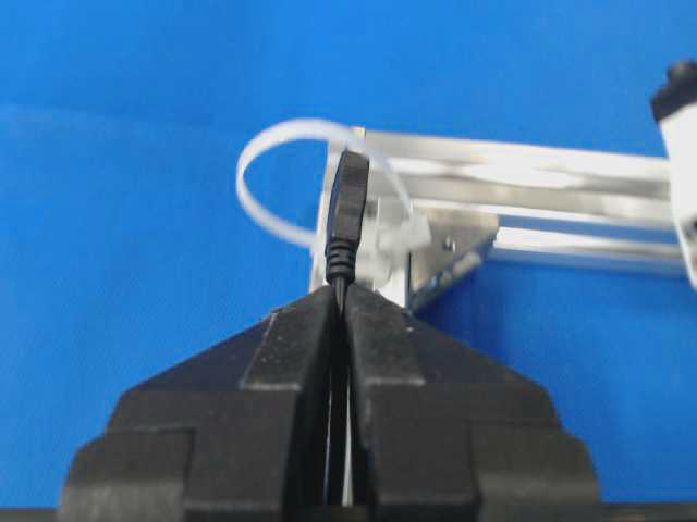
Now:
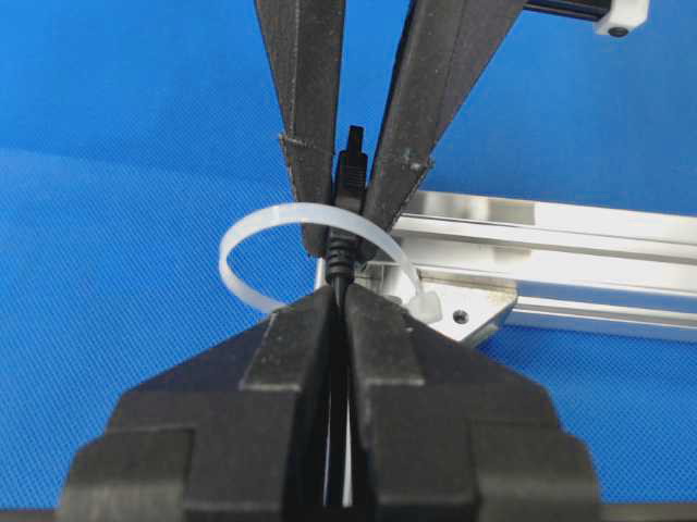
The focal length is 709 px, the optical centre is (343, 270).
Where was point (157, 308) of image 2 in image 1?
[180, 242]
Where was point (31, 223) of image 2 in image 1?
[66, 170]
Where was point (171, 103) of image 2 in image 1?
[189, 68]
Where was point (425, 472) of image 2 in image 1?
on the gripper
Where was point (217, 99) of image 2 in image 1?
[231, 65]
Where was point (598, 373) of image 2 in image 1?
[570, 300]
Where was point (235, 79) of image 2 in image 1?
[247, 48]
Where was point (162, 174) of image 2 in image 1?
[183, 129]
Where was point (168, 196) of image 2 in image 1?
[188, 148]
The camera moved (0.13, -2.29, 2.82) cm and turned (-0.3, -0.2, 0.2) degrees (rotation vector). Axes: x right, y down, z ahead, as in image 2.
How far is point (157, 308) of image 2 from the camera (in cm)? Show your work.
In image 1: (180, 242)
Lens distortion: small
Corrected for the turn = (180, 242) rotated by (0.3, 0.2, -0.2) degrees = (182, 239)
Parallax in y = 239 − 308 = -69 px
Pixels from centre = 239 − 270 = -31 px
Depth = (focal length × move down − pixels from centre × move ahead) / parallax = (709 × (-2.29) − (-31) × 2.82) / (-69) = (-1623.61 − (-87.42)) / (-69) = -1536.19 / (-69) = 22.3 cm
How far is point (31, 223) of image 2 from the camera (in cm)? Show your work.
In image 1: (66, 170)
Lens distortion: small
Corrected for the turn = (66, 170) rotated by (0.3, 0.2, -0.2) degrees = (68, 167)
Parallax in y = 167 − 223 = -56 px
Pixels from centre = 167 − 270 = -103 px
Depth = (focal length × move down − pixels from centre × move ahead) / parallax = (709 × (-2.29) − (-103) × 2.82) / (-56) = (-1623.61 − (-290.46)) / (-56) = -1333.15 / (-56) = 23.8 cm
